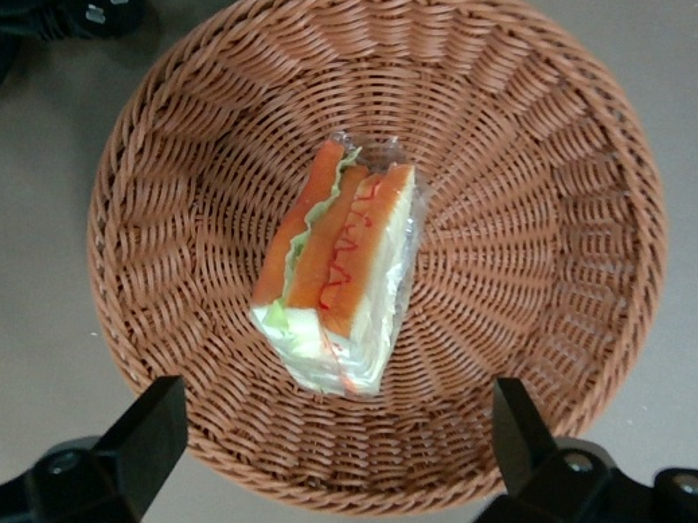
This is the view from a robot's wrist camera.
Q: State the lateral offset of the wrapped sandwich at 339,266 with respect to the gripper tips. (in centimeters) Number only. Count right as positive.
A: -0.5
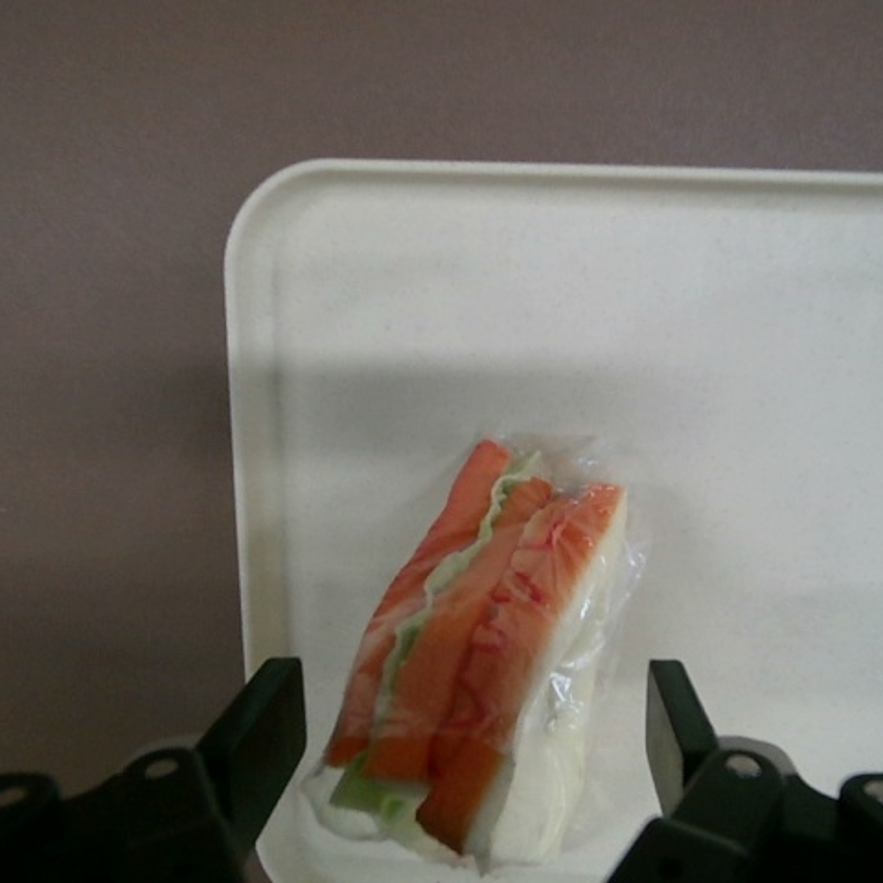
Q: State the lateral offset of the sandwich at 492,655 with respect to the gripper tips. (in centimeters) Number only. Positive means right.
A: 0.3
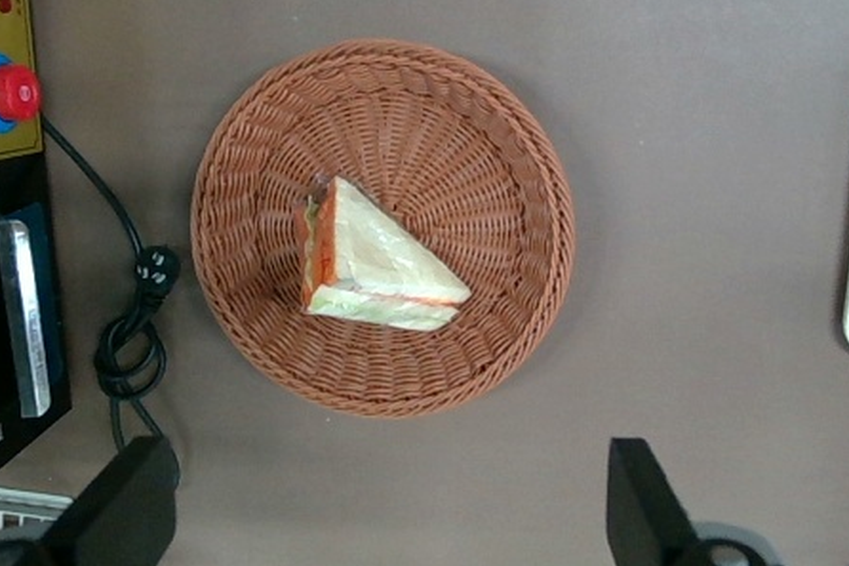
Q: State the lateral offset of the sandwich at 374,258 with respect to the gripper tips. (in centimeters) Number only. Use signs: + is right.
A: -4.1
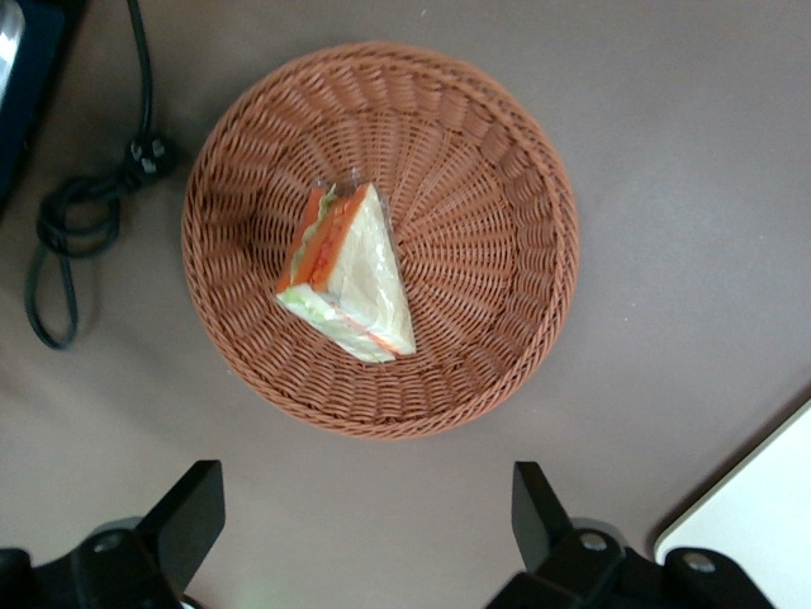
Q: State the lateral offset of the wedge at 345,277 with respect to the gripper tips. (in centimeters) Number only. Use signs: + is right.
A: -2.6
